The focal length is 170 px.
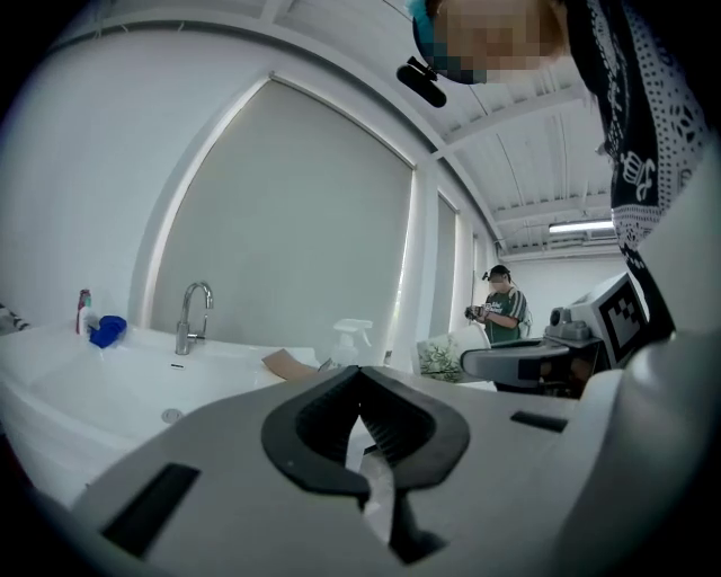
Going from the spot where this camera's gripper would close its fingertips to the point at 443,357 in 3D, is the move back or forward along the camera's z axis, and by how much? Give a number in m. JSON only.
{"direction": "forward", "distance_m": 0.059}

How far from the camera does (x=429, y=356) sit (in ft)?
0.579

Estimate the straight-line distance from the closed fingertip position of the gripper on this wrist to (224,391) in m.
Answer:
0.514

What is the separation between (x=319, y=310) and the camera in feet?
3.138

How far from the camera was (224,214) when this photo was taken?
64.8 cm

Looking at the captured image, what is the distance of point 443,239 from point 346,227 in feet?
4.482

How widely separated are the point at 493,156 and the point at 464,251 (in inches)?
50.66

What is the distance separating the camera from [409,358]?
1198 millimetres

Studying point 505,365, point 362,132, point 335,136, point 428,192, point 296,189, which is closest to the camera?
point 505,365

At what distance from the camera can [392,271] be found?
133.8cm

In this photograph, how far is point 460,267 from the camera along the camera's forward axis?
6.711 feet

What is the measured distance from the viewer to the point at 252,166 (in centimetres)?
70.8

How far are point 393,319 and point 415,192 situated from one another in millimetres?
1254

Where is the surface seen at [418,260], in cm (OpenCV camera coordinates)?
(49.7, -20.5, 133.7)

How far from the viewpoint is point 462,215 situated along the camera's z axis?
214.5 cm

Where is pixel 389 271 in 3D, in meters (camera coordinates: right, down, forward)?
(0.245, -0.116, 1.313)

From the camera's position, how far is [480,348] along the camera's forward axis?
0.149m

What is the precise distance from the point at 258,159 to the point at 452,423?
1163mm

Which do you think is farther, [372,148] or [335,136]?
[372,148]

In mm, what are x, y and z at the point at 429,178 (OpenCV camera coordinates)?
(725, -1087, 1467)

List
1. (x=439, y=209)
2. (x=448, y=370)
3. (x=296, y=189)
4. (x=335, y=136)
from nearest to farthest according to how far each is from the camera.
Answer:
(x=448, y=370)
(x=296, y=189)
(x=335, y=136)
(x=439, y=209)

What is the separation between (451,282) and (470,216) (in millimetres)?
1102

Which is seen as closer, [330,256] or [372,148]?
[330,256]

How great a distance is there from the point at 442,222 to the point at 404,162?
0.837 m

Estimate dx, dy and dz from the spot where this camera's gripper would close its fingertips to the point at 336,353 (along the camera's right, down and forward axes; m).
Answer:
(-0.056, 0.096, 0.245)

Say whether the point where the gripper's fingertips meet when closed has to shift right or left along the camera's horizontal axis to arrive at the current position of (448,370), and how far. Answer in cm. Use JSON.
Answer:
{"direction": "right", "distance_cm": 9.2}

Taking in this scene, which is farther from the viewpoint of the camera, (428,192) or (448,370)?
(428,192)
